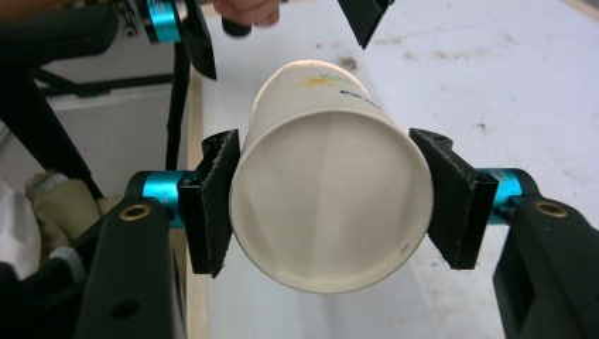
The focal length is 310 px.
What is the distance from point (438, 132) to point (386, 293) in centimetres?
16.1

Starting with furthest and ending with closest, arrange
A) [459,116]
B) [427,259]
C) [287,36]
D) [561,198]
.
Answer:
1. [287,36]
2. [459,116]
3. [561,198]
4. [427,259]

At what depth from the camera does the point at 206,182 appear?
7.3 cm

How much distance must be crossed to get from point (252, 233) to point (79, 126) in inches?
58.68

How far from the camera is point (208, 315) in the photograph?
0.634 feet

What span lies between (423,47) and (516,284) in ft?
1.199

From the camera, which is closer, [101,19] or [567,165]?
[567,165]

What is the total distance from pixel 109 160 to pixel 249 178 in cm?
127.0

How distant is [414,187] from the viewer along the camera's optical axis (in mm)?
77

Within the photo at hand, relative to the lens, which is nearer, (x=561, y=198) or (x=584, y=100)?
(x=561, y=198)

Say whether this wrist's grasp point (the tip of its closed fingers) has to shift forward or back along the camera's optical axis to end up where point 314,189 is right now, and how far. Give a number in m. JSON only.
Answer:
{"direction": "back", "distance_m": 0.035}

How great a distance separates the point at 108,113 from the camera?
1.296m

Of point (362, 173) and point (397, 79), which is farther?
point (397, 79)

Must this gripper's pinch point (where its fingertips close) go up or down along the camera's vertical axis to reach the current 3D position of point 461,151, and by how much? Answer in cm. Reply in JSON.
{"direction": "up", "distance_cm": 2.2}

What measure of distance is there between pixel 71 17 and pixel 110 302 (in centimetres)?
42.4

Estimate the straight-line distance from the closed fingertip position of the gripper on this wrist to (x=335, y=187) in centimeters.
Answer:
3.5

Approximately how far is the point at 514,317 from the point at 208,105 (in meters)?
0.308

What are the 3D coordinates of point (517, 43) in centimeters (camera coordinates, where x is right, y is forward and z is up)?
(26.8, 37.3, 15.4)

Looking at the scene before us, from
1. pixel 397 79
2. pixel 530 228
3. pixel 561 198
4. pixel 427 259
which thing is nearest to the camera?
pixel 530 228

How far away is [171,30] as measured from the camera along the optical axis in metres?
0.124

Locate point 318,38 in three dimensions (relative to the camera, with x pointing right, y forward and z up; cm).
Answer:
(2.5, 39.4, 16.7)

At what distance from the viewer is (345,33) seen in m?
0.400

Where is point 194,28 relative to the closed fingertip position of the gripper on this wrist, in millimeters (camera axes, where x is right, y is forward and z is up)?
(-50, 8, 62)

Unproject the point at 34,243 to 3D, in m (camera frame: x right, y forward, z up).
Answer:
(-0.230, 0.264, -0.065)

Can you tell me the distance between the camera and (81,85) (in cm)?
134.8

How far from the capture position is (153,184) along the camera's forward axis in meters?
0.072

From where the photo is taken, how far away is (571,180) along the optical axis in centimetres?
24.5
